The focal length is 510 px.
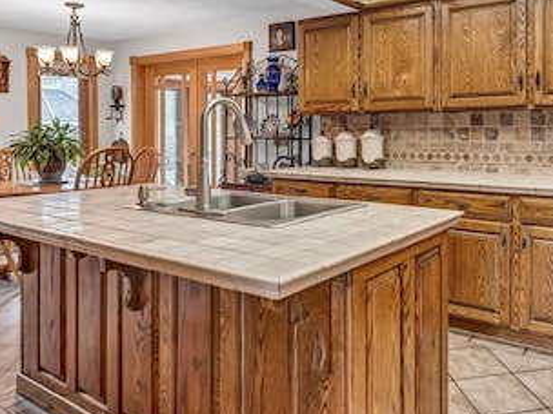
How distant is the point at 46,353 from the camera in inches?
96.3

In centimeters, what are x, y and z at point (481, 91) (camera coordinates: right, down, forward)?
(130, -73, 300)

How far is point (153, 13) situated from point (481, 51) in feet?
9.48

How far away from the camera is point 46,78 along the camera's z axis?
231 inches

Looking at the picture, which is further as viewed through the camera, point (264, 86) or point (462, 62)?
point (264, 86)

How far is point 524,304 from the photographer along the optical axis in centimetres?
266

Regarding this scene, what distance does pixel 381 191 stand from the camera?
10.4 feet

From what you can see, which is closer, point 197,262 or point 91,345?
point 197,262

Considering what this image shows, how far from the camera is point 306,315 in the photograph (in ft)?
4.61

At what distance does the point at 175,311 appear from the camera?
5.83 ft

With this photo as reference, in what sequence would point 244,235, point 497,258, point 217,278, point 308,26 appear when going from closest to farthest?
point 217,278
point 244,235
point 497,258
point 308,26

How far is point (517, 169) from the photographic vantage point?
3.18m

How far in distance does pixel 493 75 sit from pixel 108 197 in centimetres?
228

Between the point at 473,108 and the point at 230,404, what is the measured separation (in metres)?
2.31

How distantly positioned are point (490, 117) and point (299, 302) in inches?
97.9

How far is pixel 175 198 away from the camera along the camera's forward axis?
7.44 feet

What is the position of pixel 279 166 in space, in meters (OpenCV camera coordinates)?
(0.05, -0.36, 4.40)

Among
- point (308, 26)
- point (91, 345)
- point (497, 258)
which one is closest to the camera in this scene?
point (91, 345)

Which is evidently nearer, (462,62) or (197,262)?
(197,262)

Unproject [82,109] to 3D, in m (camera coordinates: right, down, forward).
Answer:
(-2.12, -1.13, 6.09)

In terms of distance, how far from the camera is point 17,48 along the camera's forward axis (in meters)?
5.49

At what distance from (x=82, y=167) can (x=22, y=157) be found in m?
0.78

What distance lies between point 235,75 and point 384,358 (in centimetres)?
377
